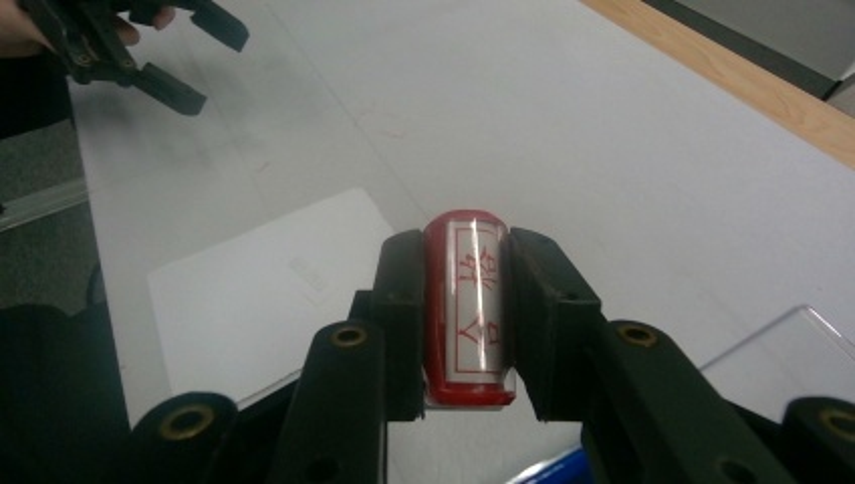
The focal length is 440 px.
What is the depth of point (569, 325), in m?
0.07
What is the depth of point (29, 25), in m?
0.28
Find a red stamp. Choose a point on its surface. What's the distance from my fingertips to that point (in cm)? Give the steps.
Where the fingertips would meet: pixel (461, 267), depth ≈ 11.2 cm
Red stamp: pixel (468, 307), depth ≈ 8.8 cm
Ahead = object depth - fingertip depth = 8.8 - 11.2 = -2.4 cm
Right of the fingertips ≈ 0.0 cm
Down from the fingertips ≈ 0.7 cm
Straight-line distance = sqrt(ahead^2 + right^2 + down^2) = sqrt((-2.4)^2 + 0.0^2 + 0.7^2) = 2.5 cm
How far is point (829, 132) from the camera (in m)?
0.38
